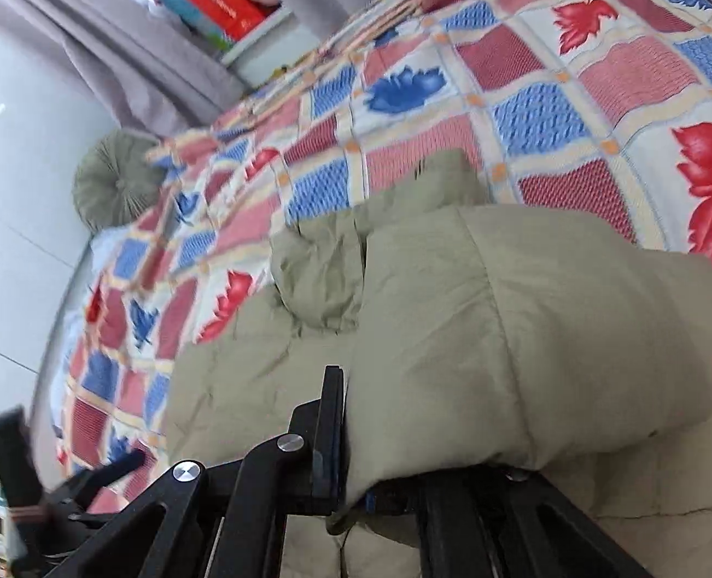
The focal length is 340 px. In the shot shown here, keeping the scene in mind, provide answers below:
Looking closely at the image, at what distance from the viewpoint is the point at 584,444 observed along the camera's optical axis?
65 mm

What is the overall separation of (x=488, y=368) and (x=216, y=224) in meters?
0.584

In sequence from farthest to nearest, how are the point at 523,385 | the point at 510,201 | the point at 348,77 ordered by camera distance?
the point at 348,77 > the point at 510,201 > the point at 523,385

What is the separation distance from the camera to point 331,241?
1.034 ft

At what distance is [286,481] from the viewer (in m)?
0.068

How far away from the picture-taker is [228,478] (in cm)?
6.8

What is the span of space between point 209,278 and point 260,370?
0.273 metres

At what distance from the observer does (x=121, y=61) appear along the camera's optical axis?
2.263 feet

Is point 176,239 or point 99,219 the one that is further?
point 99,219

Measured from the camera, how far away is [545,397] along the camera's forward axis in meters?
0.070

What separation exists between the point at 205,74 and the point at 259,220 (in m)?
0.805

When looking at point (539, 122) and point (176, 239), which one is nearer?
point (539, 122)

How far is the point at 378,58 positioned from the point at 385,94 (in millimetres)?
145

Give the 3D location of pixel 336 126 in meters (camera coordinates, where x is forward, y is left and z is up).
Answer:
(0.439, 0.027, 0.231)

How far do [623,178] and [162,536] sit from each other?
1.141ft

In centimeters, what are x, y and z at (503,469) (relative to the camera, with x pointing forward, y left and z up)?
(6.5, -3.5, -4.2)

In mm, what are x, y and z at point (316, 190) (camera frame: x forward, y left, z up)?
(448, 54, 136)

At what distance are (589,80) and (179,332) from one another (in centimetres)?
68.3

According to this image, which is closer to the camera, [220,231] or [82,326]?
[220,231]

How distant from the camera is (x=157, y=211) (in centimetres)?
70.0

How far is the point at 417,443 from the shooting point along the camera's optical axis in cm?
6.7

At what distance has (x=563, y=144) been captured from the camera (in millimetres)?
259

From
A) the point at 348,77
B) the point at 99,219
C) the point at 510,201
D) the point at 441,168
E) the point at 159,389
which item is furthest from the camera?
the point at 99,219
